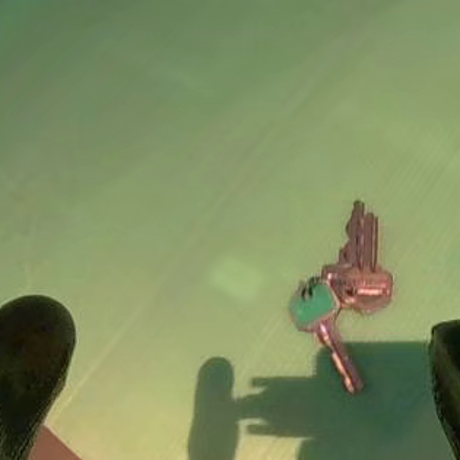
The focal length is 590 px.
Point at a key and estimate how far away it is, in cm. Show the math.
Position in the image: (313, 307)
Edges: (301, 286), (362, 385)
Span in pixels = √((362 − 301)² + (385 − 286)²) = 116 px
Actual span ≈ 4.6 cm
Depth = focal length × actual span ÷ span in pixels = 590 × 4.6 ÷ 116 = 23.4 cm
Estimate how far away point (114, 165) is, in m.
0.302
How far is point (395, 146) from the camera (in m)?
0.250
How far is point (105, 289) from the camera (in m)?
0.270
